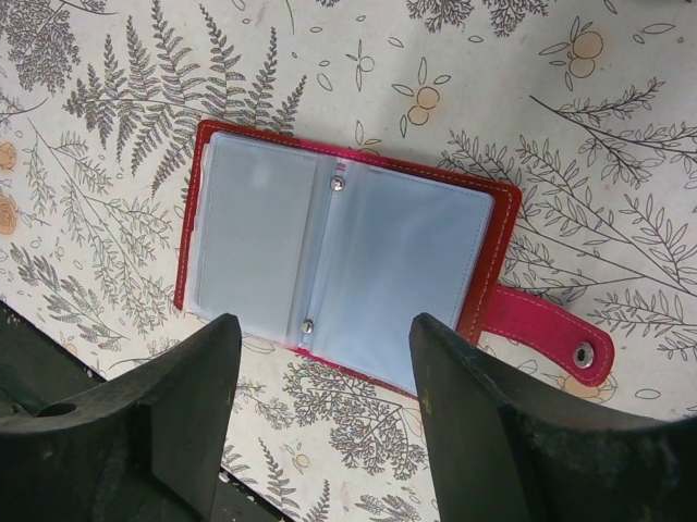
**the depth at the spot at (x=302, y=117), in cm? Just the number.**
22.2

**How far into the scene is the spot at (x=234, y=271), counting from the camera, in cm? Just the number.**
23.2

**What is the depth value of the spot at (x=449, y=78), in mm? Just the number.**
197

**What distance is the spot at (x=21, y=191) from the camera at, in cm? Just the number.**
29.5

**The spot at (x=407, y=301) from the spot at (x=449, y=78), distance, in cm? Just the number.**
9.5

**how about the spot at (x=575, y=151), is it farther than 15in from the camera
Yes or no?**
no

